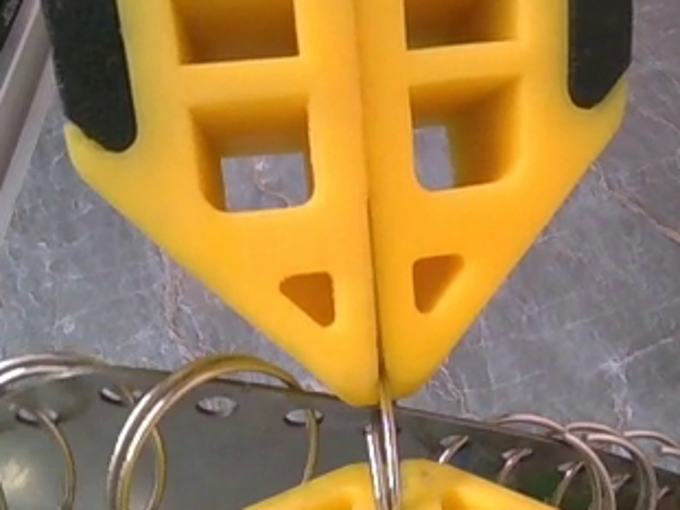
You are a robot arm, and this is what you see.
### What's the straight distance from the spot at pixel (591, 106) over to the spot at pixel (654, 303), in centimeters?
about 19.0 centimeters

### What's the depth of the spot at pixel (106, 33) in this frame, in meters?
about 0.072 meters

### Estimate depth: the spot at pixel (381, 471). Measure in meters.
about 0.087 meters

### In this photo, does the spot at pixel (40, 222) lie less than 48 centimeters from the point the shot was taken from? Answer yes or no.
yes

